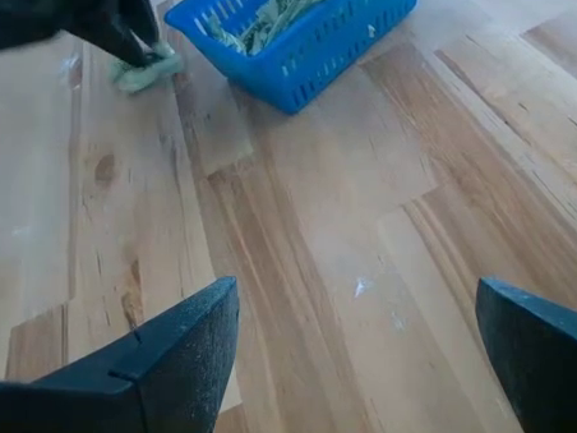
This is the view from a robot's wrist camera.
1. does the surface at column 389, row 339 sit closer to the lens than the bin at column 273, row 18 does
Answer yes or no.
Yes
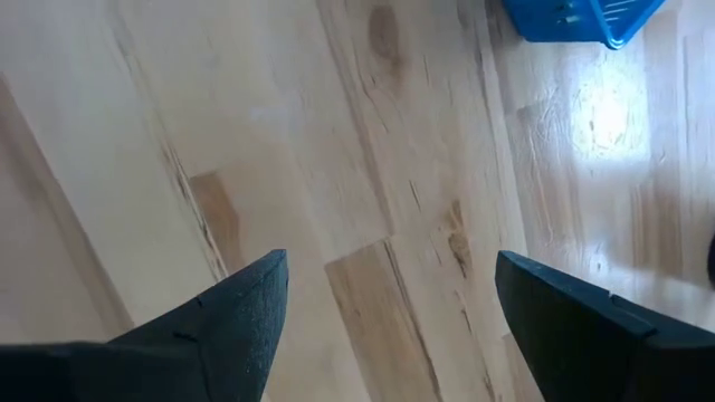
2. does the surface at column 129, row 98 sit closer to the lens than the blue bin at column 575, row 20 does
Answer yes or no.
Yes
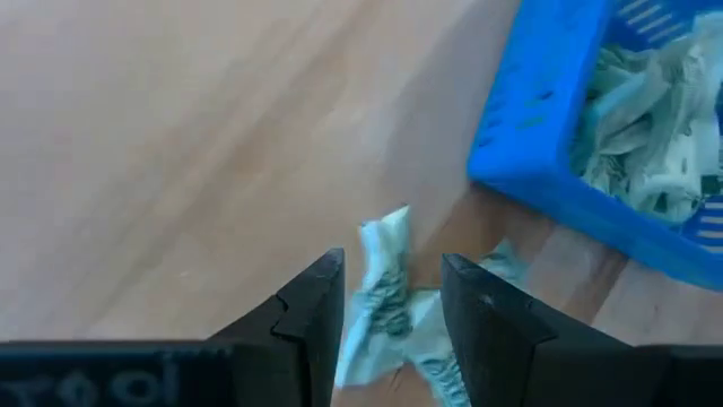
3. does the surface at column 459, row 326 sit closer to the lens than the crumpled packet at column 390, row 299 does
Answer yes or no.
Yes
